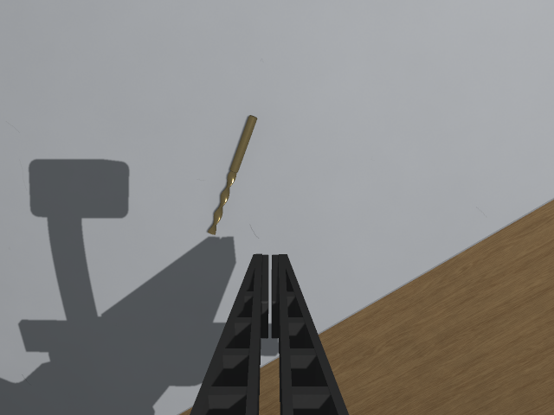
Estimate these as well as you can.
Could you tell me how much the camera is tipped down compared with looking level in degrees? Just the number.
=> 73
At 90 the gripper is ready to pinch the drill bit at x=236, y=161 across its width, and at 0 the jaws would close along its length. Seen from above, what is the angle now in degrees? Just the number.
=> 70
